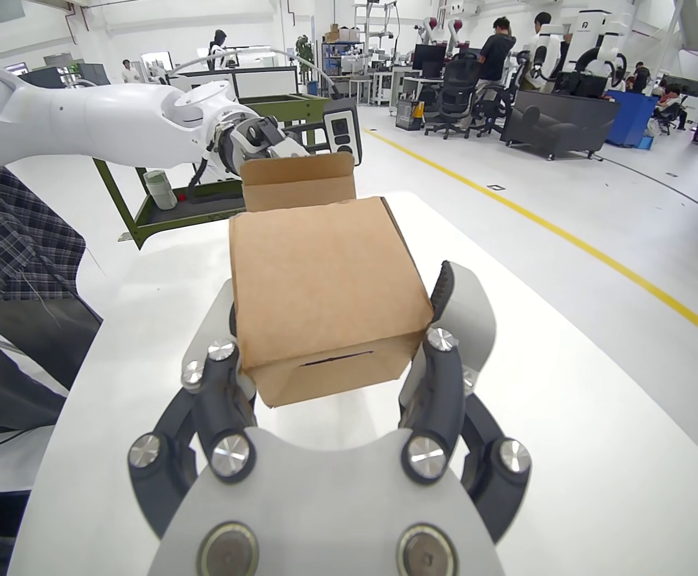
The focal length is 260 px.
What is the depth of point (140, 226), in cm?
85.2
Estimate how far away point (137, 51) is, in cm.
487.7
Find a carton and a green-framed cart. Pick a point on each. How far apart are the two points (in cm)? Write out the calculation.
Carton: pixel (333, 306), depth ≈ 10.1 cm
Green-framed cart: pixel (292, 108), depth ≈ 83.6 cm
Gap in the image plane ≈ 58.0 cm
Depth gap = 83.6 − 10.1 = 73.5 cm
Total distance = √(gap in the image plane² + depth gap²) = √(58.0² + 73.5²) = 93.6 cm
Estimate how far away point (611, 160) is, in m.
3.448
